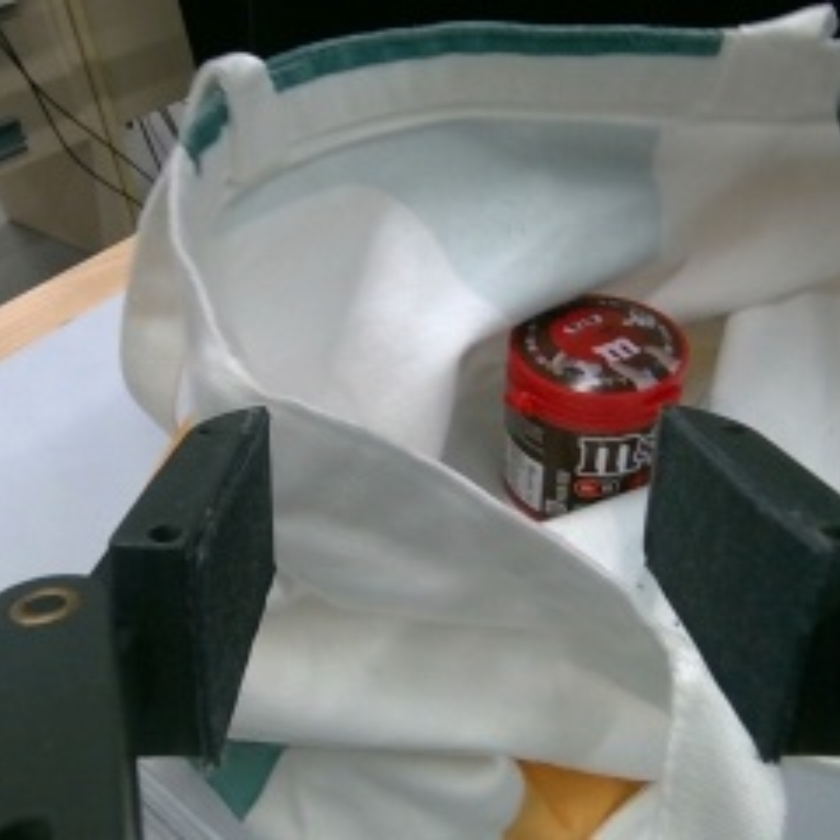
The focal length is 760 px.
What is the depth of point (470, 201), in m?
0.273
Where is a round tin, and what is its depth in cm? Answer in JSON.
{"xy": [600, 355], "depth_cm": 26.8}
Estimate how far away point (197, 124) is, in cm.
21.0
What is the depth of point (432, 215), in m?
0.272
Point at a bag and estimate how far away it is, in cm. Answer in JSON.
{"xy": [428, 180], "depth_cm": 26.8}
